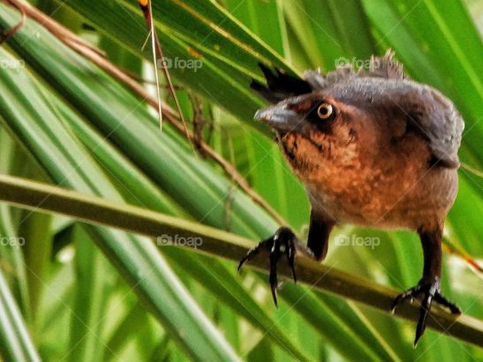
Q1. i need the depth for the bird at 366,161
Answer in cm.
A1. 68.5 cm

